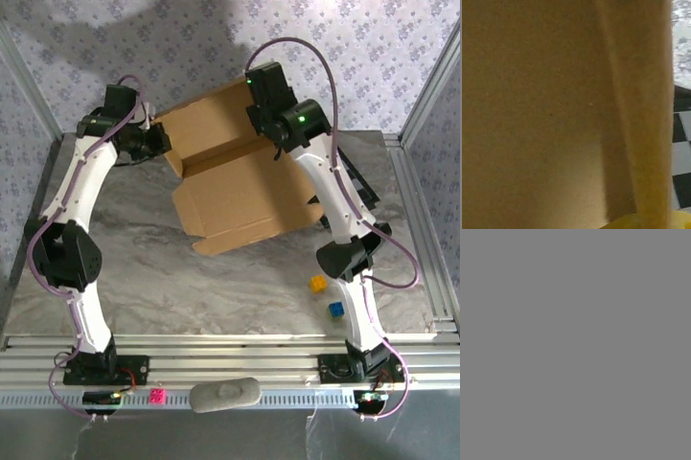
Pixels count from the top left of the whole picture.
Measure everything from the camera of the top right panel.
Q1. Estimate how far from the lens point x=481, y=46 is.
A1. 8.0 centimeters

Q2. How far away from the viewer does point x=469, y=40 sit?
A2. 7.9 centimeters

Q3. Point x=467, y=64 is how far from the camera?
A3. 8.5 centimeters

